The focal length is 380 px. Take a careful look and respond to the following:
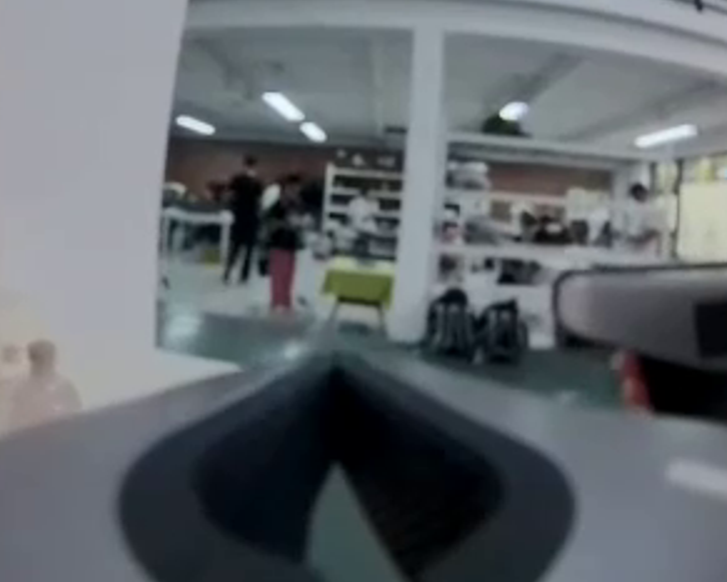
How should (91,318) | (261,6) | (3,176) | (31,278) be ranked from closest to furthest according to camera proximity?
(3,176) < (31,278) < (91,318) < (261,6)

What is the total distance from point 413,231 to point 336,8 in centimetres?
186.0

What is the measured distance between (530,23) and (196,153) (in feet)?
17.22

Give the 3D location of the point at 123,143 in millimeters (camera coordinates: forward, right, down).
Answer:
(719, -557, -312)

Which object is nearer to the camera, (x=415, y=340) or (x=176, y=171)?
(x=415, y=340)

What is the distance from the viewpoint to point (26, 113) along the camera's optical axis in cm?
42.4

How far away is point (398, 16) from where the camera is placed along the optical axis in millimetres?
2335

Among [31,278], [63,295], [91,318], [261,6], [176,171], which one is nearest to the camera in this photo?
[31,278]

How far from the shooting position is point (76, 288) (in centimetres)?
66.3

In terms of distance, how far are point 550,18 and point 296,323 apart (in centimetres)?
326.7

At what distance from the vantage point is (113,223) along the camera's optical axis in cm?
75.5

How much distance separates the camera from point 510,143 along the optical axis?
2.75 meters

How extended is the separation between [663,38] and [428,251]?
2.75 meters

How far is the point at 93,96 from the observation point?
0.57 meters

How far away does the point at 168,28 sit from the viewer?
2.507 ft

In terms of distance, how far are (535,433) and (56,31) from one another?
2.609 ft

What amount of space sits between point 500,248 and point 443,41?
1.76 meters

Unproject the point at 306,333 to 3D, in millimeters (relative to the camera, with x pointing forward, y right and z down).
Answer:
(3079, -452, 347)

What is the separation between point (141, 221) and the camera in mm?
873

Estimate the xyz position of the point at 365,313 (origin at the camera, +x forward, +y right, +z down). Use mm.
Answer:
(3801, 25, 223)

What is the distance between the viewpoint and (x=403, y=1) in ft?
7.54

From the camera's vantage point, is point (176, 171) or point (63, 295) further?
point (176, 171)

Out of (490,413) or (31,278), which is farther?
(31,278)
